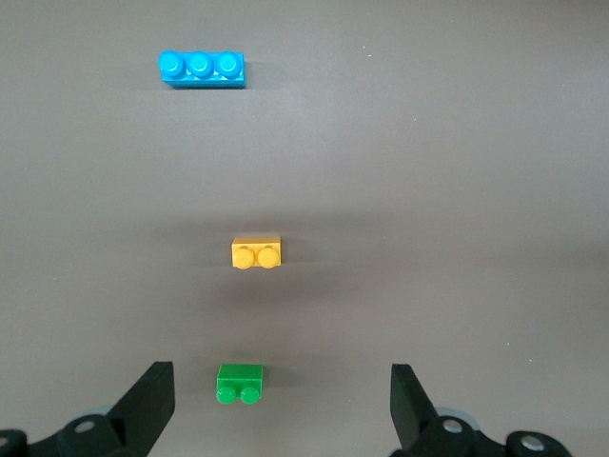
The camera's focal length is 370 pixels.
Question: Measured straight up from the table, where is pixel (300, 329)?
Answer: 0.000 m

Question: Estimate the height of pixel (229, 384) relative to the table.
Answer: 0.043 m

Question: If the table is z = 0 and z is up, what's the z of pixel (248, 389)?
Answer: 0.052 m

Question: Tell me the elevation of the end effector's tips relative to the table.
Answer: 0.355 m

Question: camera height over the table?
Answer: 0.502 m

